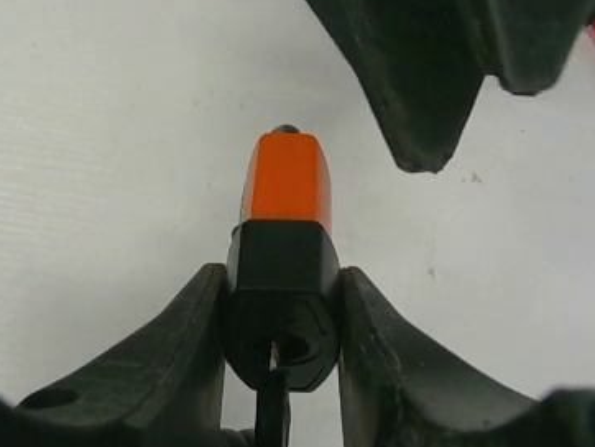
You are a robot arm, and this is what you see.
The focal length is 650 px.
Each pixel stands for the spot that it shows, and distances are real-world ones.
A straight line from the spot at x=270, y=87 to the spot at x=32, y=387 would be 16.9cm long.
The z-distance from the camera to the spot at x=235, y=17 is 31.1cm.
Of the spot at x=265, y=7 and the spot at x=32, y=387, the more distant from the viewpoint is the spot at x=265, y=7.
The z-distance from the camera to the spot at x=270, y=87 is 31.0cm.
The spot at x=120, y=327 has a depth from the camera of 26.0cm.
Comparing the spot at x=438, y=17 with the spot at x=388, y=411, the nearer to the camera is the spot at x=388, y=411.
